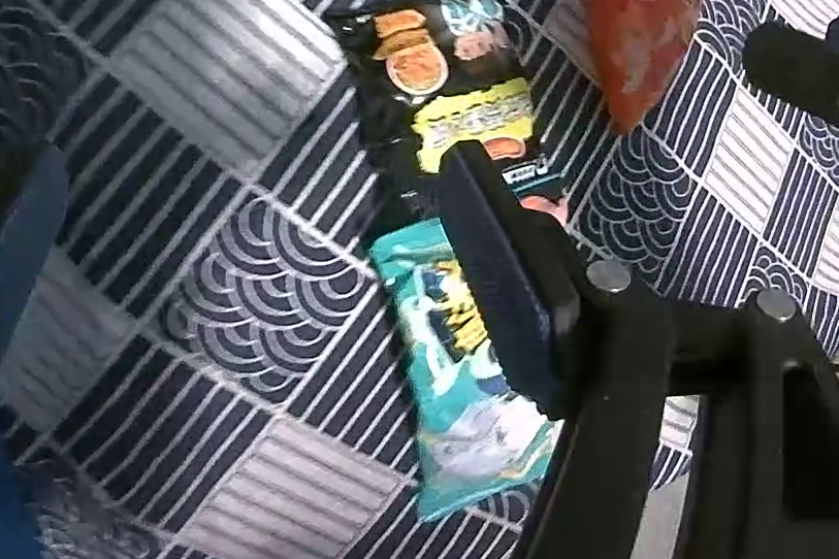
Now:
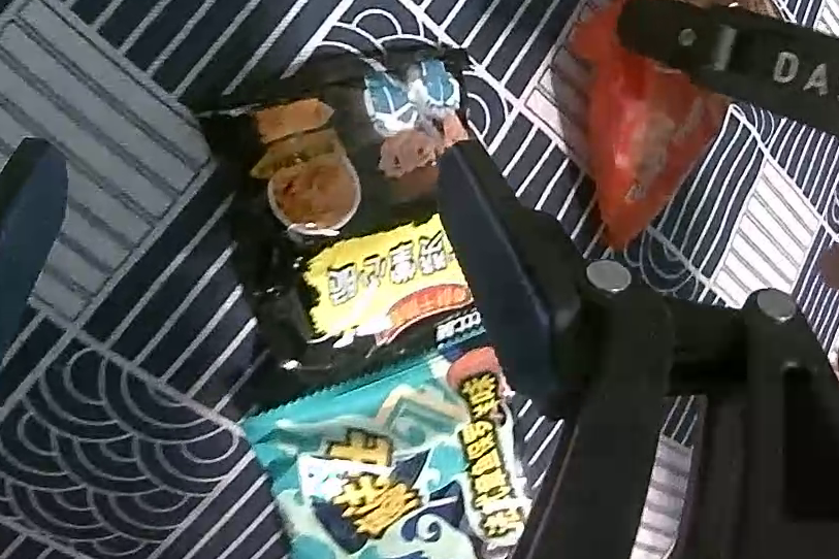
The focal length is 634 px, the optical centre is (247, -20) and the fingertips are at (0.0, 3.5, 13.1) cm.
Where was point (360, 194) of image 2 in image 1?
[446, 69]
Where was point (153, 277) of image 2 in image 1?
[305, 142]
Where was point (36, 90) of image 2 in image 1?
[224, 10]
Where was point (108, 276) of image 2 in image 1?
[275, 142]
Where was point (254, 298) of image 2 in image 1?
[378, 149]
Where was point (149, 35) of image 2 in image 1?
out of view
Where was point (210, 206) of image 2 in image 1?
[342, 90]
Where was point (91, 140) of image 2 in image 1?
[262, 45]
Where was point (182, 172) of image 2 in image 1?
[323, 67]
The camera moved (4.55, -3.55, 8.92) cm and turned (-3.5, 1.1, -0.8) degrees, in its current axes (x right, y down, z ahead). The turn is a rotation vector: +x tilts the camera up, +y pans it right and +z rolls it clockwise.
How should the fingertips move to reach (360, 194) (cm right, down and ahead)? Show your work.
Same point in image 1: (446, 69)
Lens distortion: small
With the camera's turn undone = (446, 69) rotated by (3.5, -1.1, 0.8) degrees = (430, 32)
Disparity in y = 32 - 194 = -162 px
Pixels from centre = 32 - (-20) = 52 px
Depth = (focal length · move down - pixels from centre · move ahead) / disparity = (634 · (-3.55) - 52 · 8.92) / (-162) = (-2250.7 - 463.84) / (-162) = -2714.54 / (-162) = 16.8 cm
Right of the camera ≈ 3.1 cm
Down from the camera ≈ 5.9 cm
From the fingertips = (right, down, depth) - fingertips = (3.1, 5.9, 16.8) - (0.0, 3.5, 13.1) = (3.1, 2.4, 3.7) cm
Is that point where the fingertips would close? no
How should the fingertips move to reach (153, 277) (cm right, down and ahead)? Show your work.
Same point in image 1: (305, 142)
Lens distortion: too large to triangulate
Depth by eye ≈ 16.8 cm
Right of the camera ≈ -2.7 cm
Down from the camera ≈ 8.6 cm
From the fingertips = (right, down, depth) - fingertips = (-2.7, 8.6, 16.8) - (0.0, 3.5, 13.1) = (-2.7, 5.1, 3.7) cm
Is that point where the fingertips would close? no
